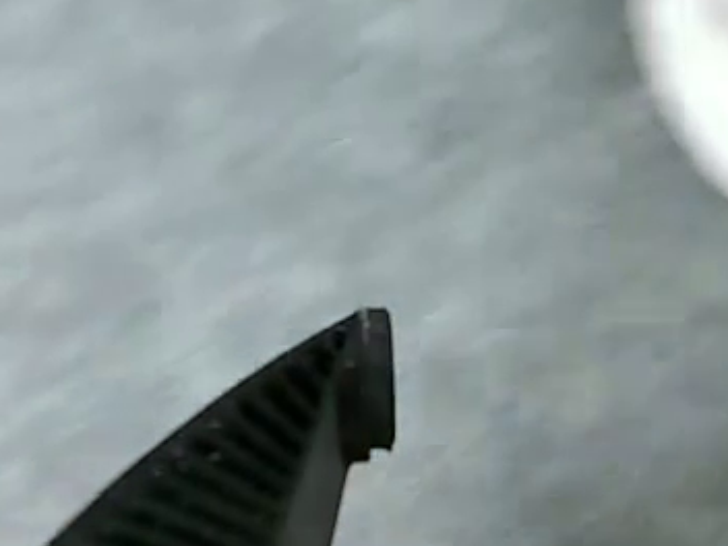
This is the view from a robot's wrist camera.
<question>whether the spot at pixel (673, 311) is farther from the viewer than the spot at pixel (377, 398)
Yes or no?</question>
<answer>Yes</answer>
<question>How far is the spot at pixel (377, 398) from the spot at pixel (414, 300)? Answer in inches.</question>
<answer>I get 3.4 in.</answer>
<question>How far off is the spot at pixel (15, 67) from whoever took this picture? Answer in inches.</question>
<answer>Close to 7.8 in.</answer>
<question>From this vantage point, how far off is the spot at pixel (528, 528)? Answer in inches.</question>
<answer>I'd say 8.9 in.</answer>
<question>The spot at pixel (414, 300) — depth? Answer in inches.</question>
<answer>Looks like 8.3 in.</answer>
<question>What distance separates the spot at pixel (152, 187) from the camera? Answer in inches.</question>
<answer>About 8.0 in from the camera.</answer>
